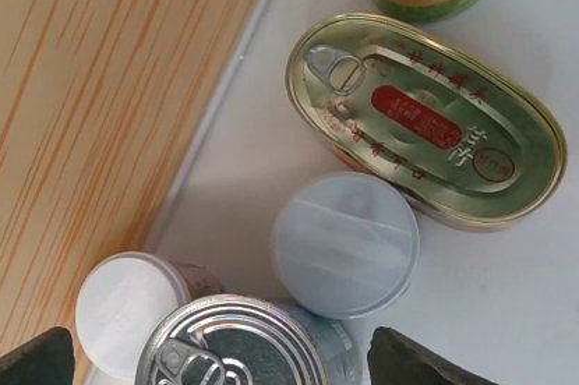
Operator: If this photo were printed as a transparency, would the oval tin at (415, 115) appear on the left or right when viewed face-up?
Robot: Right.
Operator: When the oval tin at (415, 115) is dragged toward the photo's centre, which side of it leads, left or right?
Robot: Left.
